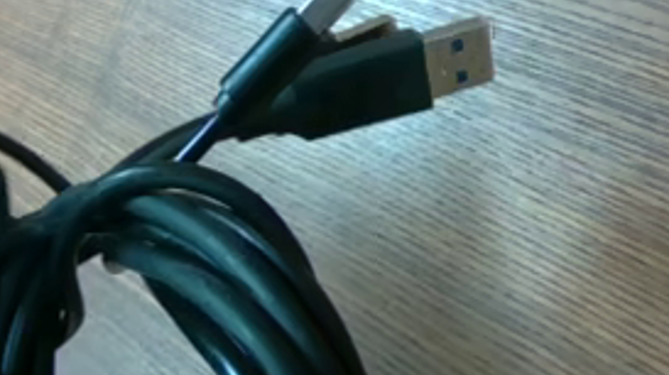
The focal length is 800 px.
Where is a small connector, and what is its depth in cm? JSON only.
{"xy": [378, 82], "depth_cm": 13.8}
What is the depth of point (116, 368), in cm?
27.2
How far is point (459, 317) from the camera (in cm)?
21.0
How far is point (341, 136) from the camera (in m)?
0.237
